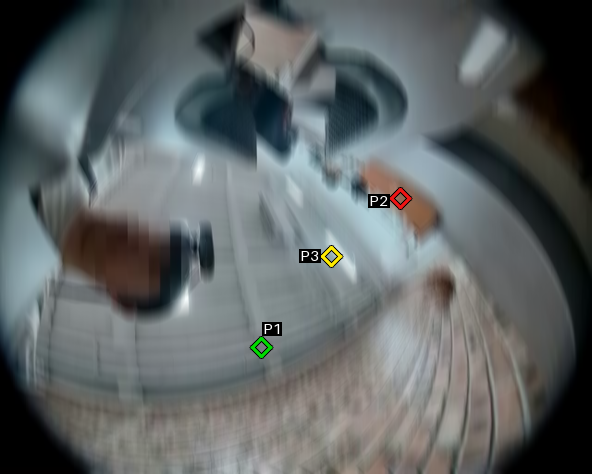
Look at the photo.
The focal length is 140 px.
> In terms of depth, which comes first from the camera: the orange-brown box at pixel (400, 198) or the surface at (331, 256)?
The orange-brown box at pixel (400, 198).
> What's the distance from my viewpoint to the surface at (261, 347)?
1.19 metres.
